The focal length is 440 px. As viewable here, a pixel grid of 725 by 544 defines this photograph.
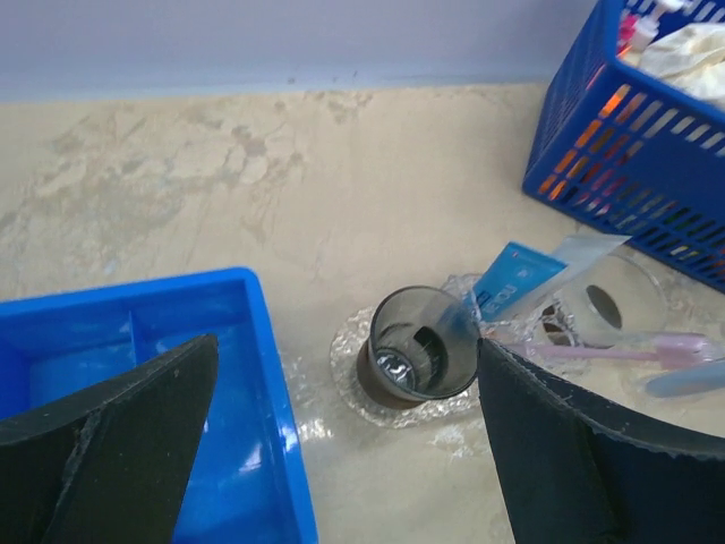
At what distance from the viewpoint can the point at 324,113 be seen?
53.7cm

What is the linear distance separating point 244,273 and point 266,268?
4.00 inches

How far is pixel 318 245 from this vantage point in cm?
45.0

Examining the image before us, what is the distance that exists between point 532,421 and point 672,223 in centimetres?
51.3

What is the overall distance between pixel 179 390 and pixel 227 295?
0.227 metres

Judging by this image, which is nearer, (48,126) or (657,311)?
(657,311)

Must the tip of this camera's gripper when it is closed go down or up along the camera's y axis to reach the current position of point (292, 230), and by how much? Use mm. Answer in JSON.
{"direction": "up", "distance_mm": 70}

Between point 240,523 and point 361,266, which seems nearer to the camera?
point 240,523

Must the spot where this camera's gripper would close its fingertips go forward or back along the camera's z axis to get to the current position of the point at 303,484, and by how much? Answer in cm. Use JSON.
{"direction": "forward", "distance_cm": 12.3}

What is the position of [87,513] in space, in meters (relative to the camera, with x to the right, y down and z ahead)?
(-0.051, 0.043, 0.079)

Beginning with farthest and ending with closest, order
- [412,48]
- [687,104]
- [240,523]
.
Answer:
[412,48]
[687,104]
[240,523]

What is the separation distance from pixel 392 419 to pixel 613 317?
22.3cm

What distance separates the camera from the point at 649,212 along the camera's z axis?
500 millimetres

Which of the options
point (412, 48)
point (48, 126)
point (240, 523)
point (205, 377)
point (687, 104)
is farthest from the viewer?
point (412, 48)

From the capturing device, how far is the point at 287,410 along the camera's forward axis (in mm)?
289

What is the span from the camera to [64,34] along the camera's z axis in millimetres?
438

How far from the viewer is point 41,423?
0.077m

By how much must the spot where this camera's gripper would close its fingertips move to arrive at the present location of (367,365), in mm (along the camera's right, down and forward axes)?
(7, 40, 168)

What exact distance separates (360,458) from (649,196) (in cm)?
41.3

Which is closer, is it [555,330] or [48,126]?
[555,330]

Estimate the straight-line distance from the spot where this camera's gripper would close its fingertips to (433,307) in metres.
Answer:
0.195

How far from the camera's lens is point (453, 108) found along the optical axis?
0.602m

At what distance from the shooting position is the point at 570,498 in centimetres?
8.1

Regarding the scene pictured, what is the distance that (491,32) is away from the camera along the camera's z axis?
613 mm

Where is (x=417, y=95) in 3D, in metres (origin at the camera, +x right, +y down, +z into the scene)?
(0.065, -0.243, 0.596)

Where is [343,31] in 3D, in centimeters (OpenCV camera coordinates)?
(-3.2, -30.0, 53.9)

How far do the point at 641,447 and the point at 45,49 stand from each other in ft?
1.930
